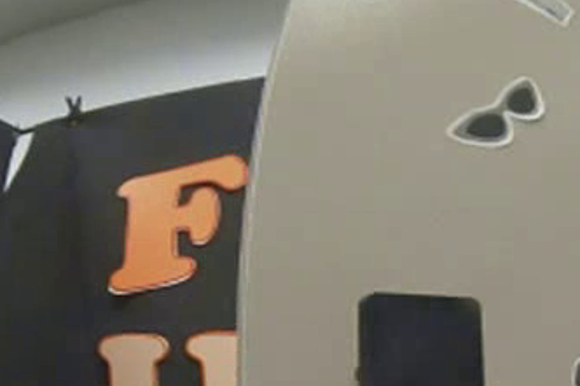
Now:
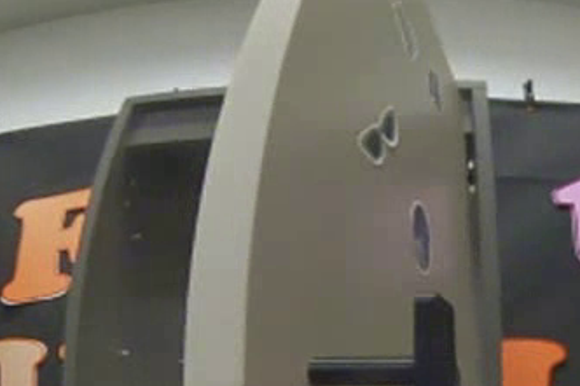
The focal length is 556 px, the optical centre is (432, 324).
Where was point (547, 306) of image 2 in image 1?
out of view
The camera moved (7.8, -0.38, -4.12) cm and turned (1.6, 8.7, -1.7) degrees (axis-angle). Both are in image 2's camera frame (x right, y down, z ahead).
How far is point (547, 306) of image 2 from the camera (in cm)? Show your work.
Same point in image 1: out of view, so can't triangulate
Estimated depth ≈ 42.7 cm
